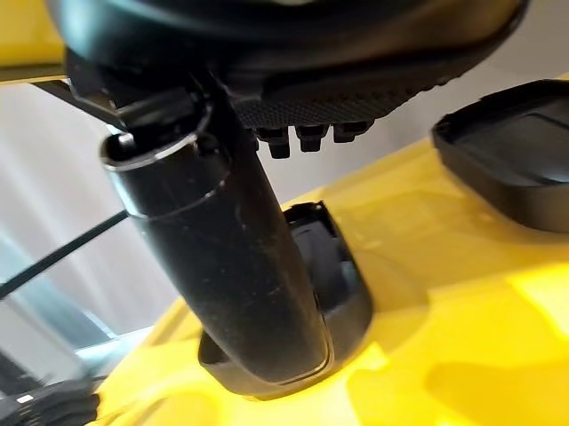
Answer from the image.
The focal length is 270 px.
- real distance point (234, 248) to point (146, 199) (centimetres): 2
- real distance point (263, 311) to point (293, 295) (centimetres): 1
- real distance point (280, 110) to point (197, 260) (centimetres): 4
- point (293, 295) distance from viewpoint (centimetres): 7
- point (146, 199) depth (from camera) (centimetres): 5
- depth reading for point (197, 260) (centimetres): 6
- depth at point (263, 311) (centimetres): 7
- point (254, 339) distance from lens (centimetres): 7
